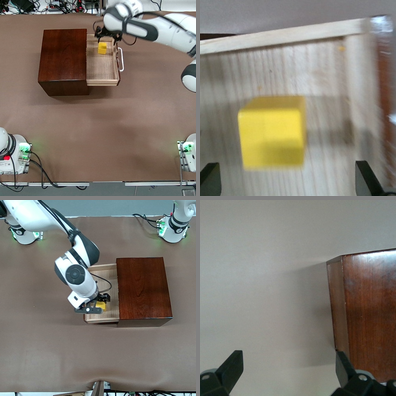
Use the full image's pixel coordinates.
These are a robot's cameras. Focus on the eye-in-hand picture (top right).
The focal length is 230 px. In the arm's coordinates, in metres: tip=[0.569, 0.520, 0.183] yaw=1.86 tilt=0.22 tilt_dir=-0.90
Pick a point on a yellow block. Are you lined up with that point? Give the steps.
Yellow block: pixel (273, 131)
Spot straight below the gripper: (291, 160)
Gap right in the image ≈ -0.013 m
Gap up in the image ≈ 0.023 m
Image right, in the arm's axes = (cos(yaw), sin(yaw)) = (cos(1.86), sin(1.86)) = (-0.285, 0.958)
Image up, in the arm's axes = (-sin(yaw), cos(yaw)) = (-0.958, -0.285)
Move = gap right × image right + gap up × image up = -0.013 × (-0.285, 0.958) + 0.023 × (-0.958, -0.285) = (-0.018, -0.019) m
New position = tip + move = (0.569, 0.520) + (-0.018, -0.019) = (0.551, 0.501) m
Distance to move = √((-0.018)² + (-0.019)²) = 0.026 m
Lined up (within 0.02 m)? 0.026 ≥ 0.02, so no
